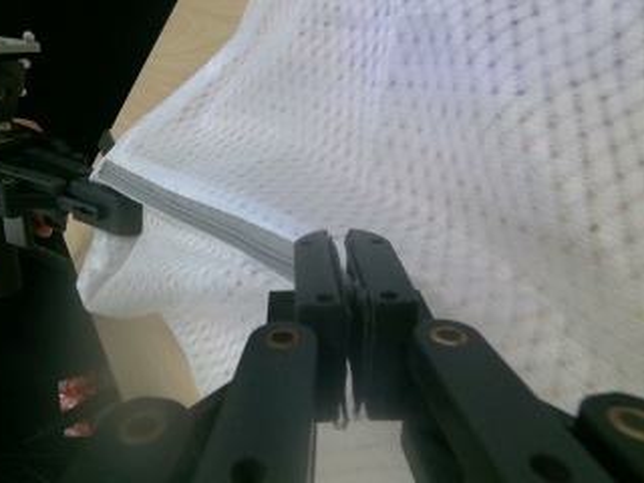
1. Please tell me the depth of the zipper at (x=196, y=216) as seen from the camera.
Around 18.6 centimetres.
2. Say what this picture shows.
A black gripper is positioned over a white mesh fabric item with a grey strip along it, while another black gripper holds the item at the left.
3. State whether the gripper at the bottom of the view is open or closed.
It is closed or very nearly closed.
4. Please tell me the depth of the spot at pixel (x=516, y=329) as seen from the camera.
The camera is 11.5 centimetres from the spot at pixel (x=516, y=329).
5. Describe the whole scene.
A white mesh fabric item, which looks like a bag, is spread over a light wooden surface, with a grey zipper-like strip running across it. A black two-fingered gripper reaches in from the bottom, and a second black gripper is at the strip's far end on the left. The area beyond the wooden surface is dark, with a small red and white patch near the lower left.
6. From where the camera is, is the spot at pixel (x=642, y=365) the more distant one compared to the spot at pixel (x=224, y=182)? Write 1 for yes and 0 for no.
0
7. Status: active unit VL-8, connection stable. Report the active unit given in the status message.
VL-8
8. What is the depth value of the spot at pixel (x=409, y=387)?
It's roughly 7.8 centimetres from the lens.
